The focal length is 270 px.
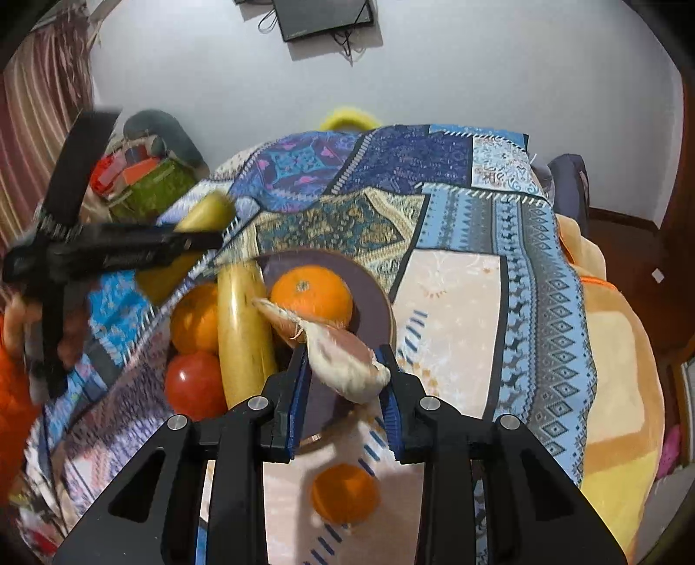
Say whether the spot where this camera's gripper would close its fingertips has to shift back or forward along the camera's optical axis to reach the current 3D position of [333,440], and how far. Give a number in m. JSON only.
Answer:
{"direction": "forward", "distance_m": 0.024}

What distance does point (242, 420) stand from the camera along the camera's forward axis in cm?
6.7

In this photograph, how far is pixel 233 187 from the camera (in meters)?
0.442

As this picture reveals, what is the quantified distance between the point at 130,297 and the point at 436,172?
1.515 ft

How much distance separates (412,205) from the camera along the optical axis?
0.309m

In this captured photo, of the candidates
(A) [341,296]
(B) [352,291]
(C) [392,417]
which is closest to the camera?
(C) [392,417]

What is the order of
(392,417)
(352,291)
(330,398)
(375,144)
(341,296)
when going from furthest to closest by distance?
(375,144) → (352,291) → (341,296) → (330,398) → (392,417)

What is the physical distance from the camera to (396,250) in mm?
270

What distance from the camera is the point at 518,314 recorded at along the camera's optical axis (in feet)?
0.581

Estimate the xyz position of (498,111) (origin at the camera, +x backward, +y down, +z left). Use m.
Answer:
(-0.844, -0.783, -0.709)

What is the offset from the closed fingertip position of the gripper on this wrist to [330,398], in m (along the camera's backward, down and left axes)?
(-0.031, 0.034, 0.006)

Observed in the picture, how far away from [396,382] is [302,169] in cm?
44.0

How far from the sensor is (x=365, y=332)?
0.190m

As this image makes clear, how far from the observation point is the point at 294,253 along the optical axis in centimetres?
26.2

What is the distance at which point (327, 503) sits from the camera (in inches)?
4.30

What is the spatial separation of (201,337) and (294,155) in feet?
1.355

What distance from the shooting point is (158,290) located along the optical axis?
0.173 m

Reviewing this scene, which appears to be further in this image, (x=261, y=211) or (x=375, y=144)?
(x=375, y=144)

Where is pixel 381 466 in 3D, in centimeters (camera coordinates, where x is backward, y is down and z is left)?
(-13.8, 11.0, -2.6)

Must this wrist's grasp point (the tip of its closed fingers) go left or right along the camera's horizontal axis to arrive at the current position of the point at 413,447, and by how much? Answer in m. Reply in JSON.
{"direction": "right", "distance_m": 0.019}

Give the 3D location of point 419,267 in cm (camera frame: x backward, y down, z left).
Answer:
(-24.2, -1.9, -7.5)

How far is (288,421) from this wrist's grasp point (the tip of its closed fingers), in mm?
61

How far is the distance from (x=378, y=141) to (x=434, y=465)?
1.691ft

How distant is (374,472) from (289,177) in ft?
1.429

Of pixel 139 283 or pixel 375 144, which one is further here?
pixel 375 144

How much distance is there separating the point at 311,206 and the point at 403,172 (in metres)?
0.141
